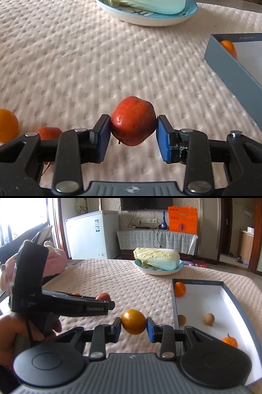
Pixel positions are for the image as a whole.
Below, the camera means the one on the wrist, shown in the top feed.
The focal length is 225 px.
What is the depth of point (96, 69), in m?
0.27
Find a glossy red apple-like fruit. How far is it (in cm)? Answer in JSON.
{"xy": [133, 129], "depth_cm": 13.4}
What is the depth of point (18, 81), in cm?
23.6
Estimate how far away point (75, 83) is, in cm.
24.8
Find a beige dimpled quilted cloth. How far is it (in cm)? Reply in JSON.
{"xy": [51, 60], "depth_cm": 27.4}
